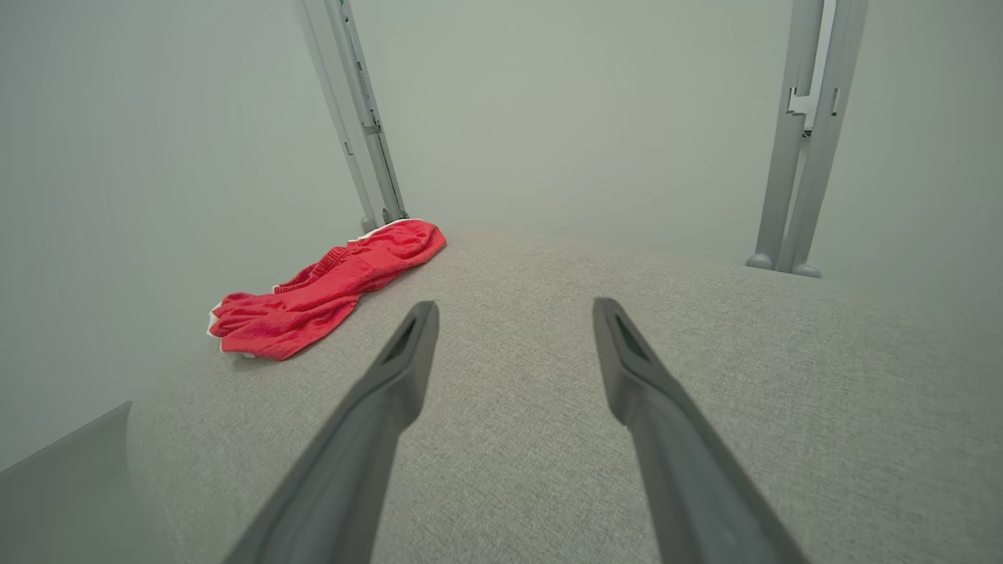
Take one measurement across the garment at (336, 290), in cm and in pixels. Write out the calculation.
Physical span ≈ 28.8 cm
Edges: (221, 343), (445, 242)
Span in the image = √((445 − 221)² + (343 − 242)²) = 246 px
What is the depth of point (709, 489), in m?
0.060
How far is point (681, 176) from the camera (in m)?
0.693
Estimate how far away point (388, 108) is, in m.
1.100
